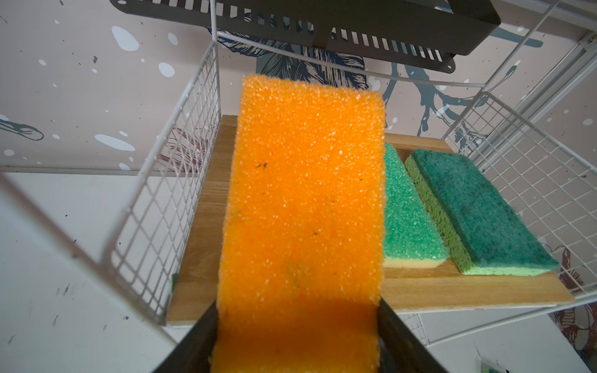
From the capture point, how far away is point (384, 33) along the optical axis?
0.224 metres

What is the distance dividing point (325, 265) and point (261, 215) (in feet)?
0.102

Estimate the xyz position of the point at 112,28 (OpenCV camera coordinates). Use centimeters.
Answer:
(-28.0, -21.6, 31.6)

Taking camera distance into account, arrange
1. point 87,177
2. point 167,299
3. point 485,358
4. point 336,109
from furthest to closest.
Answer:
point 87,177, point 485,358, point 167,299, point 336,109

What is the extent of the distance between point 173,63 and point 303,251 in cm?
41.3

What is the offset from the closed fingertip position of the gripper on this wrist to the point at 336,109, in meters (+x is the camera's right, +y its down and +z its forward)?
(0.019, -0.081, 0.000)

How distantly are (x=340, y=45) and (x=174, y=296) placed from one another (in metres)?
0.269

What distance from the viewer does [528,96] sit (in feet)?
1.640

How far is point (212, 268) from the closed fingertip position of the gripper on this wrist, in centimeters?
6.4

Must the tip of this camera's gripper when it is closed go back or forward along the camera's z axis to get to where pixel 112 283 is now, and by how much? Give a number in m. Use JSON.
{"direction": "back", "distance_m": 0.027}

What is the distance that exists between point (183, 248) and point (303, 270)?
0.099 m

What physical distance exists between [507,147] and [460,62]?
0.975ft

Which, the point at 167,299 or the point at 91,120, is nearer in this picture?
the point at 167,299

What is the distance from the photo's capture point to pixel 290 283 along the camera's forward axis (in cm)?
8.0

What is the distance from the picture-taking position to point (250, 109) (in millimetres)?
91

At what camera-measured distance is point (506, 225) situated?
0.170m

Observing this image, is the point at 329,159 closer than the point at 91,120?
Yes

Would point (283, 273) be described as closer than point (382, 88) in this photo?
Yes

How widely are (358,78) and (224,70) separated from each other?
0.263m

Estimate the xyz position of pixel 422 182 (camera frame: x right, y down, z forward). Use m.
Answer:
(0.122, 0.001, 0.204)

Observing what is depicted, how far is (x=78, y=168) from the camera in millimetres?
442

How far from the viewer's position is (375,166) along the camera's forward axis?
0.298ft

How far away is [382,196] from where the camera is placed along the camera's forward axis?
0.089m

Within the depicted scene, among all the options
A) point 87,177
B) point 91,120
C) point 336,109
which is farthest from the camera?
point 87,177

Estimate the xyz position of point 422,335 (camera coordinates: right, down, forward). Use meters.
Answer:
(0.219, 0.250, 0.366)

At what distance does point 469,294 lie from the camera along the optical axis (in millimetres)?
151

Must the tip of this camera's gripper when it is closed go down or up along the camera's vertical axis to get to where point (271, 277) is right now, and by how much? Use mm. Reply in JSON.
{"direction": "up", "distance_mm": 17}
